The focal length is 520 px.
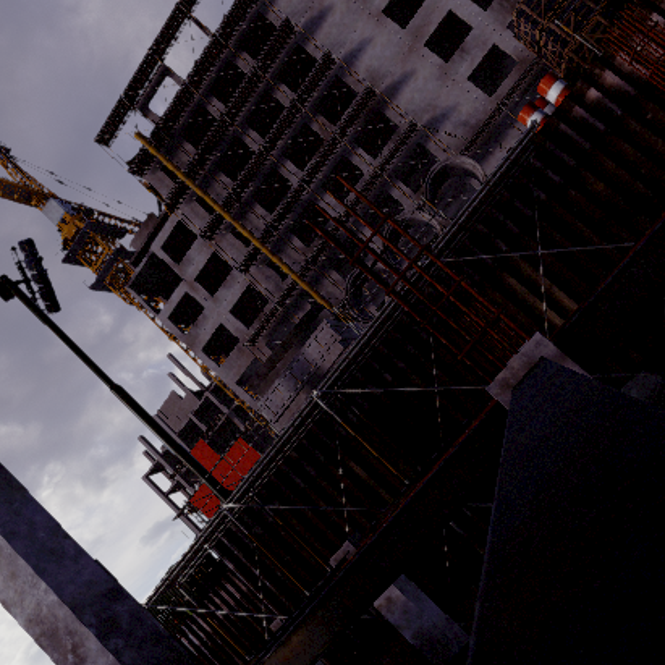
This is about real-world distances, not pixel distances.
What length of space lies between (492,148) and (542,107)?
23588 millimetres

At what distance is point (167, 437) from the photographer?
1715 centimetres

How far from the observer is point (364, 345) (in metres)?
13.5

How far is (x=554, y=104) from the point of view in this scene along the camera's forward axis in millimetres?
14043

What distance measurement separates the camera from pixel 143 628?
556 centimetres

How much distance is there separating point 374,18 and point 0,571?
1664 inches

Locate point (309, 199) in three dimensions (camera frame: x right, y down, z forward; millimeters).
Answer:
(-1457, -9760, 40788)

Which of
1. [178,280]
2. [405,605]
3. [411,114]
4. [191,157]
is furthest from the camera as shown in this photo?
[178,280]

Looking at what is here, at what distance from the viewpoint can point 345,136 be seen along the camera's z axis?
39650mm

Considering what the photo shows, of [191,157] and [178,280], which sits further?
[178,280]

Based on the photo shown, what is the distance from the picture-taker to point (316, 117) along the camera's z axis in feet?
134

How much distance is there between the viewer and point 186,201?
1750 inches

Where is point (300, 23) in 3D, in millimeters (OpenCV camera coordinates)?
(-2037, -22403, 41355)

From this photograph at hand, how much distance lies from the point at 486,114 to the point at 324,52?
1207 cm

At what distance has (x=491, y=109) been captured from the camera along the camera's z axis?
119ft

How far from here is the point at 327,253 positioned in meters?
40.2

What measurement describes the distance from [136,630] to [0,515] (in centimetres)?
189

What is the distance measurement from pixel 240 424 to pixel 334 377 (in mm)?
59328

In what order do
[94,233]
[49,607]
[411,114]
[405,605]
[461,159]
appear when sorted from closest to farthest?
[49,607]
[405,605]
[461,159]
[411,114]
[94,233]

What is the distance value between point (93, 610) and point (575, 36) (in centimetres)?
1501

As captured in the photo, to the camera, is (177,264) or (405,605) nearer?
(405,605)

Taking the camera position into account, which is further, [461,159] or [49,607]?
[461,159]

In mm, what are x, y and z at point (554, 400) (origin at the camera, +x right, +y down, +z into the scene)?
(631, 193, 1393)
